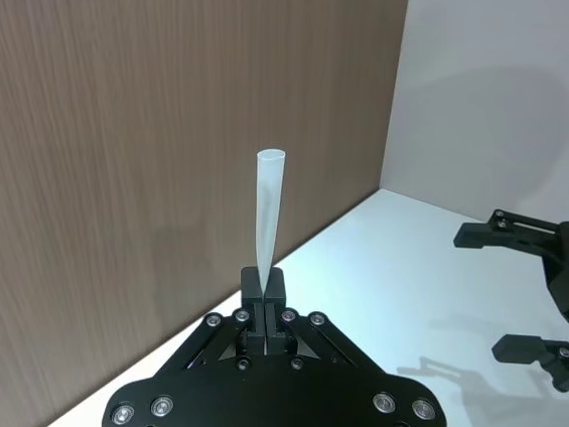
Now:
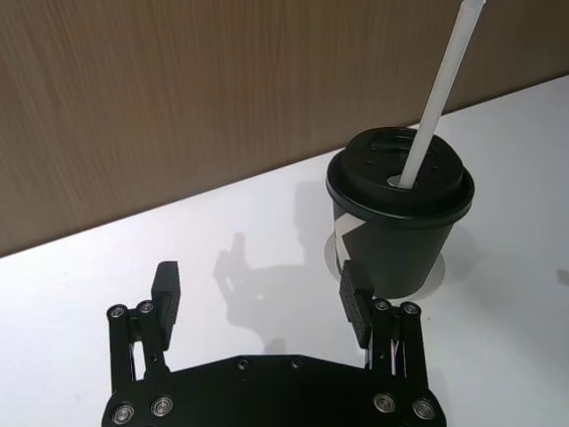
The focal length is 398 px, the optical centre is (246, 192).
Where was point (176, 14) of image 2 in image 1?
[16, 273]
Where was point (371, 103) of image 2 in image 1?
[220, 273]
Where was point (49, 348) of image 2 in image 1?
out of view
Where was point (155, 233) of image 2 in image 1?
out of view
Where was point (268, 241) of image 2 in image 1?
out of view
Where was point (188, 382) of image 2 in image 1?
on the gripper
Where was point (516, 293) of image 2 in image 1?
out of view
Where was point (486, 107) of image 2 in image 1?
[313, 245]
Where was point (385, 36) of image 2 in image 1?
[222, 222]
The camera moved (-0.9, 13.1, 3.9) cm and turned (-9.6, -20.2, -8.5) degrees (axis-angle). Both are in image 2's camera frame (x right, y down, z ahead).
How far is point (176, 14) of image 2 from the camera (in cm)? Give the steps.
Same point in image 1: (16, 273)
Lens distortion: small
With the camera's turn undone = (16, 273) rotated by (9.6, 20.2, 8.5) degrees = (175, 179)
Disparity in y = 179 - 14 = 165 px
Pixels from centre = 179 - 192 = -13 px
Depth = (focal length * move down - pixels from centre * move ahead) / disparity = (398 * 13.1 - (-13) * 3.9) / 165 = (5213.8 - (-50.7)) / 165 = 5264.5 / 165 = 31.9 cm
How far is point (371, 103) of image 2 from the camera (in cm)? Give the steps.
Same point in image 1: (220, 273)
Lens distortion: small
With the camera's turn undone = (220, 273) rotated by (9.6, 20.2, 8.5) degrees = (355, 212)
Disparity in y = 212 - 103 = 109 px
Pixels from centre = 212 - 192 = 20 px
Depth = (focal length * move down - pixels from centre * move ahead) / disparity = (398 * 13.1 - 20 * 3.9) / 109 = (5213.8 - 78) / 109 = 5135.8 / 109 = 47.1 cm
